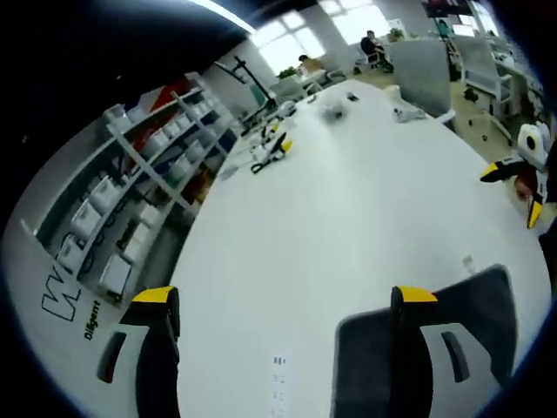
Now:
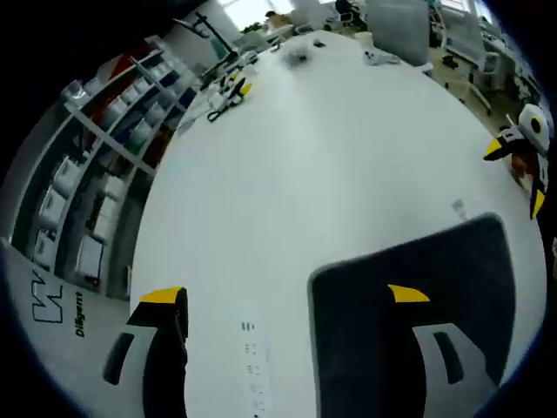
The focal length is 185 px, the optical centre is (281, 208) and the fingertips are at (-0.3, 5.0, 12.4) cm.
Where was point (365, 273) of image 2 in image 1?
[384, 322]
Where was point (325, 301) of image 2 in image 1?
[349, 344]
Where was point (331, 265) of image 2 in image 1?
[357, 315]
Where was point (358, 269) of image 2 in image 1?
[380, 320]
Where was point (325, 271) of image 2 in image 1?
[352, 320]
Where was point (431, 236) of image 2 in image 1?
[443, 290]
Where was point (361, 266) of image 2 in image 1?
[383, 318]
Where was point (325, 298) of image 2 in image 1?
[351, 343]
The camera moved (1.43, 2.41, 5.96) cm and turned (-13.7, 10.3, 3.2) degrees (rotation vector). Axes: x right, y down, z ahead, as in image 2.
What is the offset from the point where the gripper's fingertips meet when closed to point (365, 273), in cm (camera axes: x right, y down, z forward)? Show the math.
Match in image 1: (384, 322)
Lens distortion: too large to triangulate
Estimated depth ≈ 21.2 cm
Right of the camera ≈ 10.8 cm
Down from the camera ≈ 8.3 cm
From the fingertips = (right, down, depth) - fingertips = (10.8, 8.3, 21.2) - (-0.3, 5.0, 12.4) = (11.1, 3.3, 8.8) cm
Between the fingers? no
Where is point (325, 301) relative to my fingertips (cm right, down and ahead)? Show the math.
Match in image 1: (349, 344)
Lens distortion: too large to triangulate
Estimated depth ≈ 21.7 cm
Right of the camera ≈ 5.7 cm
Down from the camera ≈ 12.3 cm
From the fingertips = (right, down, depth) - fingertips = (5.7, 12.3, 21.7) - (-0.3, 5.0, 12.4) = (6.0, 7.3, 9.3) cm
Between the fingers? no
